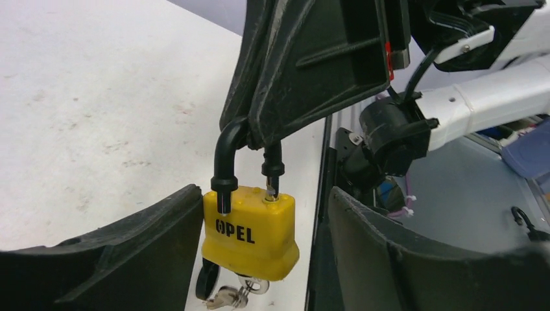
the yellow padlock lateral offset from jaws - Left 0.5 cm
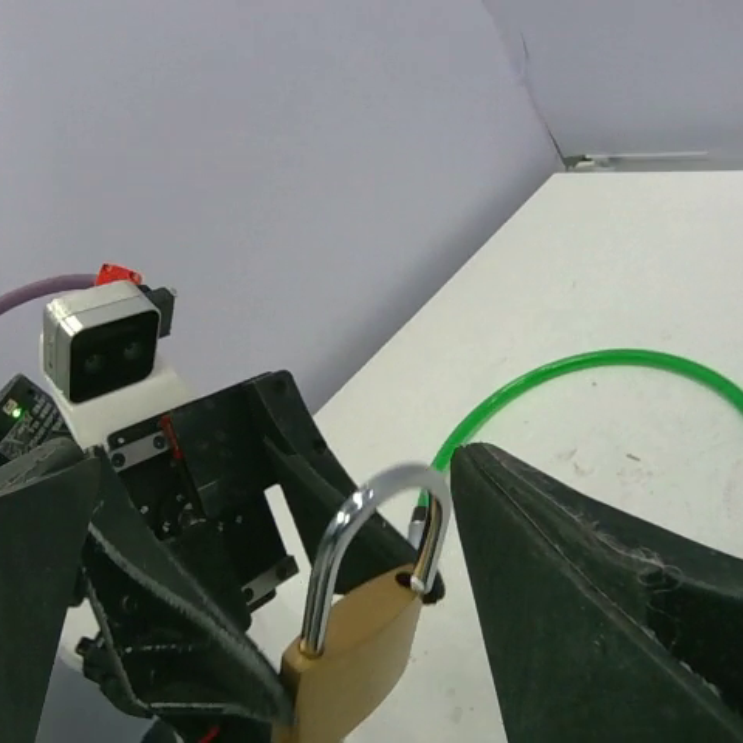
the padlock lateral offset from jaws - Right 2.3 cm
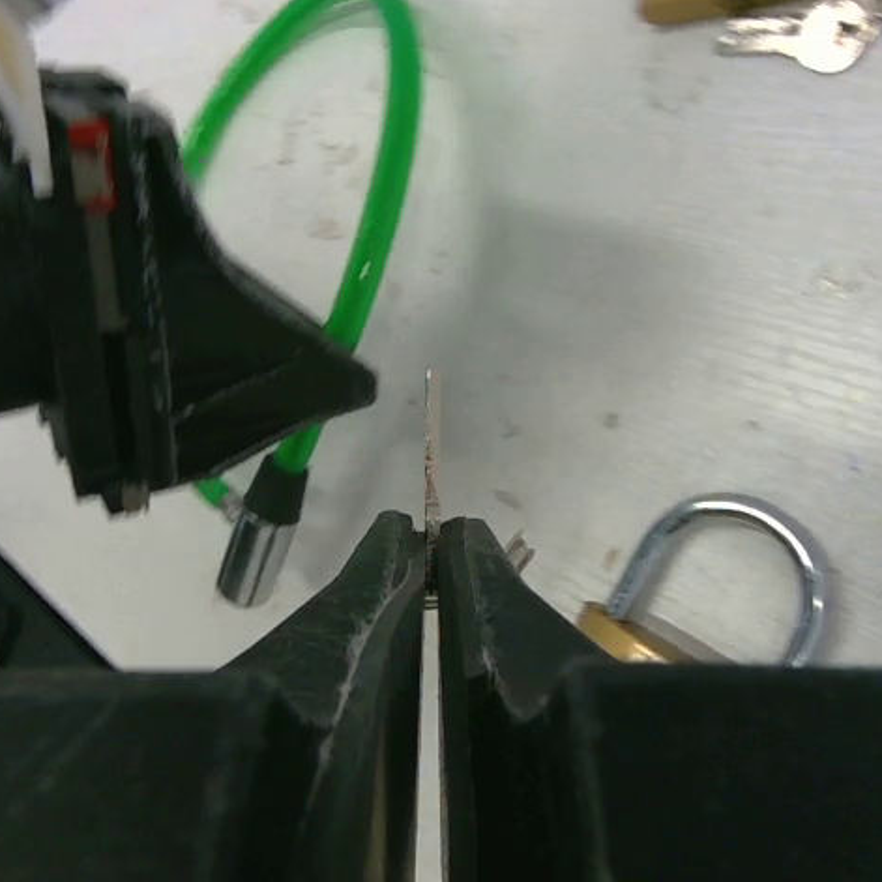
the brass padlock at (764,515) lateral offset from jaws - Right 8.9 cm
